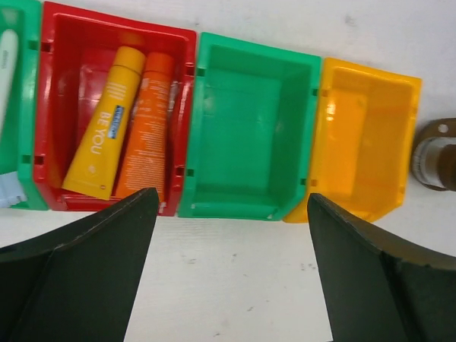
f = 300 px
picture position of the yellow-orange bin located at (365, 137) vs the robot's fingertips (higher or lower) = higher
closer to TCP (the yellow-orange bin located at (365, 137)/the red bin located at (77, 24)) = the red bin
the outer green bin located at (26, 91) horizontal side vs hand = left
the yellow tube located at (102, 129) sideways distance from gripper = 5.0 inches left
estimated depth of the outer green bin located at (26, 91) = 9.0 inches
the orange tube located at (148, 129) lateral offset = 3.4 inches left
